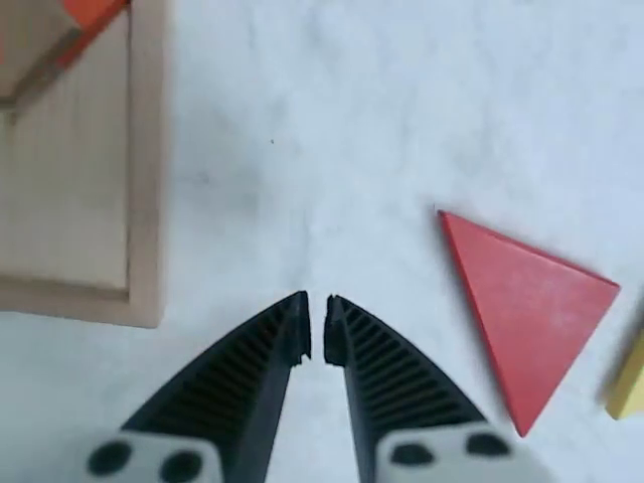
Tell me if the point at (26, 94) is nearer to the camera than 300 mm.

Yes.

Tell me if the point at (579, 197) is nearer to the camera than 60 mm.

No.

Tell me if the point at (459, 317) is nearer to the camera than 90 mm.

No.

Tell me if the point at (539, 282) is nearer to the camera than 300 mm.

Yes.

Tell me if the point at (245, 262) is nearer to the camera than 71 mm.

No.

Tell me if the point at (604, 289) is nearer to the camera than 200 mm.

Yes.

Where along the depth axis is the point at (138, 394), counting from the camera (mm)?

Roughly 178 mm.

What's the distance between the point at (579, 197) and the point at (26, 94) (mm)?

Roughly 184 mm.

